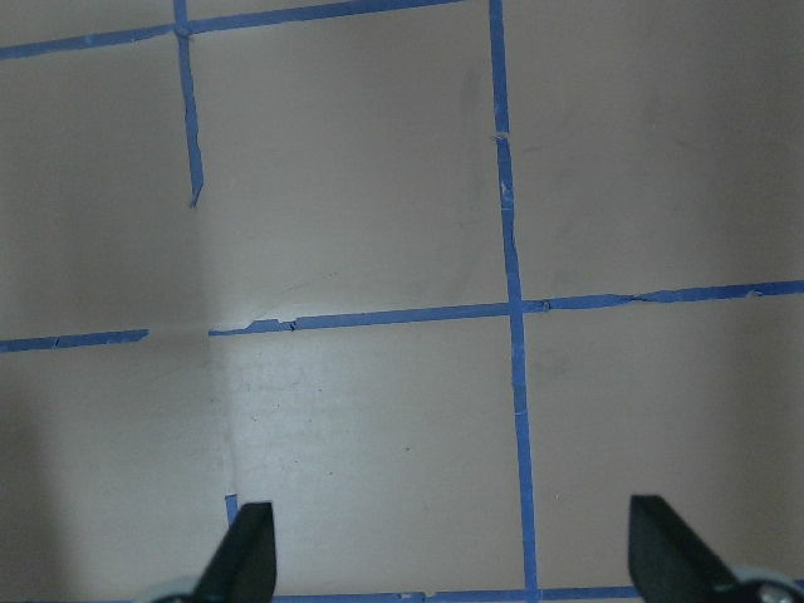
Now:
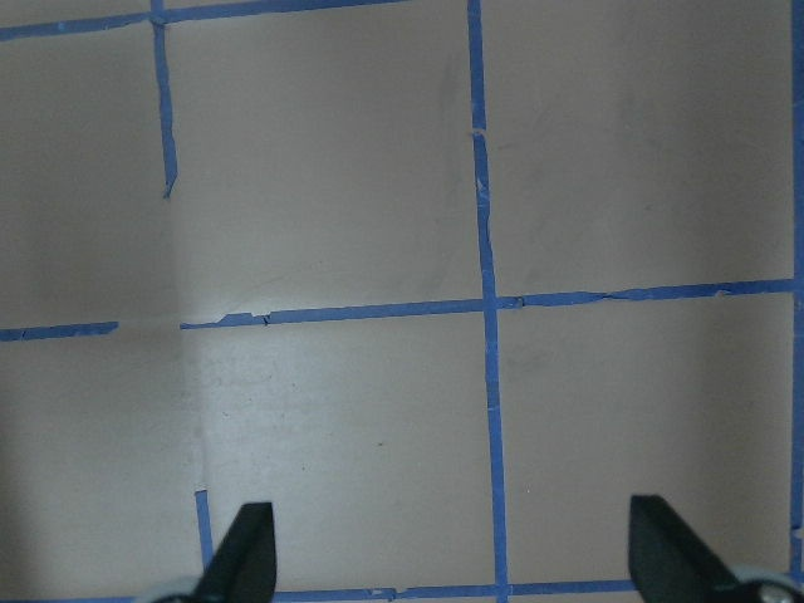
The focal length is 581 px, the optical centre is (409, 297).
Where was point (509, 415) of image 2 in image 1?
[536, 419]
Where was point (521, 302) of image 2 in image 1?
[548, 305]
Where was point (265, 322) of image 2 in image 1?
[292, 328]
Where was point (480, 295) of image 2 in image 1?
[505, 299]
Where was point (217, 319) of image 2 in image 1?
[245, 326]
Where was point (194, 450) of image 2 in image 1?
[223, 455]
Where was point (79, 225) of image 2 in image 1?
[109, 235]
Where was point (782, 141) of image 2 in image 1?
out of view
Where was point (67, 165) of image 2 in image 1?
[96, 176]
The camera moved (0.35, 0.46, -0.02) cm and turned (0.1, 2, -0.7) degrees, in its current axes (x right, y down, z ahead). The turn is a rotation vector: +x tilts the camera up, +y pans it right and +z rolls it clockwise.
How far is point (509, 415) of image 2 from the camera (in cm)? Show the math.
Match in image 1: (536, 419)
Lens distortion: small
Without the rotation = (536, 419) rotated by (-0.1, -2, 0.7) degrees = (513, 421)
Shift in y = 421 − 415 = 6 px, too small to triangulate
Depth ≈ 47.0 cm
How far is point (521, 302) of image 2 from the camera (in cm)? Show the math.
Match in image 1: (548, 305)
Lens distortion: small
Without the rotation = (548, 305) rotated by (-0.1, -2, 0.7) degrees = (527, 308)
Shift in x = 527 − 521 = 6 px, too small to triangulate
Depth ≈ 46.0 cm
